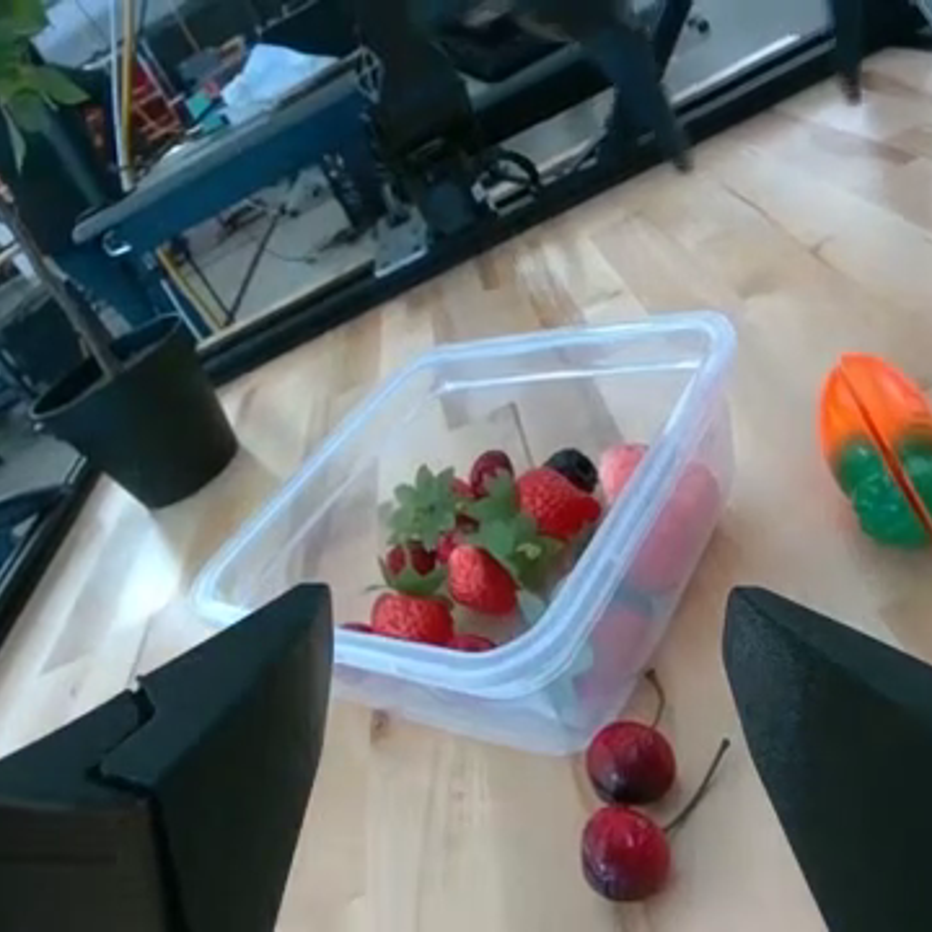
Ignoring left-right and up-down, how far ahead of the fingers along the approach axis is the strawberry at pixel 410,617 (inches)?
Around 6.5 inches forward.
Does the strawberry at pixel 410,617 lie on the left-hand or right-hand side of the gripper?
Left, I think.
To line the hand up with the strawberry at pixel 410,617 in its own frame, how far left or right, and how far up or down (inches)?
It's 1.0 inches left and 3.7 inches down in the gripper's frame.
